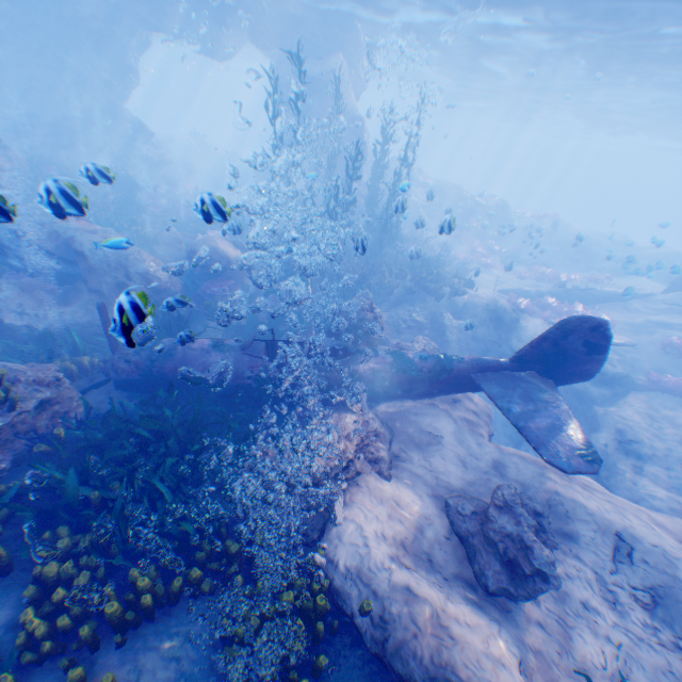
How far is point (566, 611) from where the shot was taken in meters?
5.03

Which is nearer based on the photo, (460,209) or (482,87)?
(460,209)

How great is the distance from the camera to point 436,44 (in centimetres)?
2386

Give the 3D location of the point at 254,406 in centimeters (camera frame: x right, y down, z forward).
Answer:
(-203, 153, 796)

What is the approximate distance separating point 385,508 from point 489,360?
3.83 meters

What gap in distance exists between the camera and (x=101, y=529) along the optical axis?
16.0 ft

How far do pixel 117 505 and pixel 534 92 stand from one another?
42.3 metres

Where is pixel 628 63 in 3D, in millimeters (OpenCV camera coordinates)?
(17331, -16752, 20578)

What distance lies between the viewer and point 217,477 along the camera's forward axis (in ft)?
20.7

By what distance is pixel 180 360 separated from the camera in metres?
7.50

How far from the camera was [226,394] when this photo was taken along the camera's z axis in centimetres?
760

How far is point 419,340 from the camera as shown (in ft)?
33.2

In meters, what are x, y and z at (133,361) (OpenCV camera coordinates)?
(-4.64, 0.47, 7.64)

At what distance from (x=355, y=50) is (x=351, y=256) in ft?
57.7

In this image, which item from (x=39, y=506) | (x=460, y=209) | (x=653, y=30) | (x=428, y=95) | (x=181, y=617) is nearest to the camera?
(x=181, y=617)

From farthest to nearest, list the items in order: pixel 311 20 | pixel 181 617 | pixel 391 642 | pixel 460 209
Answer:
pixel 460 209, pixel 311 20, pixel 181 617, pixel 391 642

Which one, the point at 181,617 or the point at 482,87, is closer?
the point at 181,617

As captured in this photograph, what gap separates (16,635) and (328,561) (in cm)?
381

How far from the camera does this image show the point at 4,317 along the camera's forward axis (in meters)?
8.88

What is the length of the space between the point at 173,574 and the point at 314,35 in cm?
2874

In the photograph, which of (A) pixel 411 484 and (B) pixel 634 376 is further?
(B) pixel 634 376

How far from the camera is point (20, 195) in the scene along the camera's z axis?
49.7 ft

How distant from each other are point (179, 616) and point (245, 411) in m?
3.89
